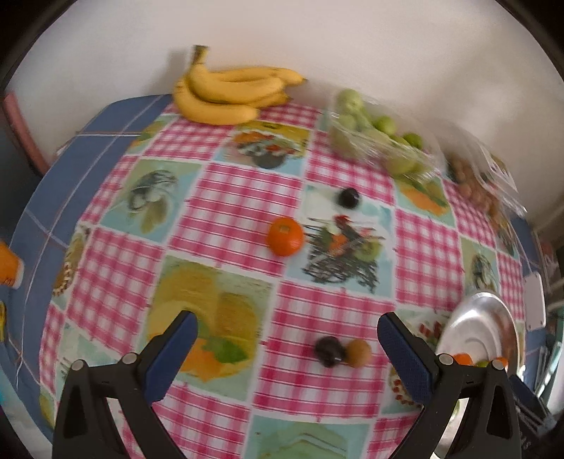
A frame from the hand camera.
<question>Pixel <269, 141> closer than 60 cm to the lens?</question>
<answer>yep</answer>
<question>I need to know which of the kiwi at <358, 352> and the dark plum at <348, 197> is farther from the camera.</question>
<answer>the dark plum</answer>
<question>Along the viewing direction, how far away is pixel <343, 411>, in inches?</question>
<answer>6.1 in</answer>
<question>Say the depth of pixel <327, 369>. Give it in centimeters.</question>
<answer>17.3 cm</answer>
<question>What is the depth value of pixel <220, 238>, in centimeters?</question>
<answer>21.5 cm</answer>
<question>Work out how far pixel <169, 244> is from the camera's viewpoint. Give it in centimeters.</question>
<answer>20.6 cm</answer>
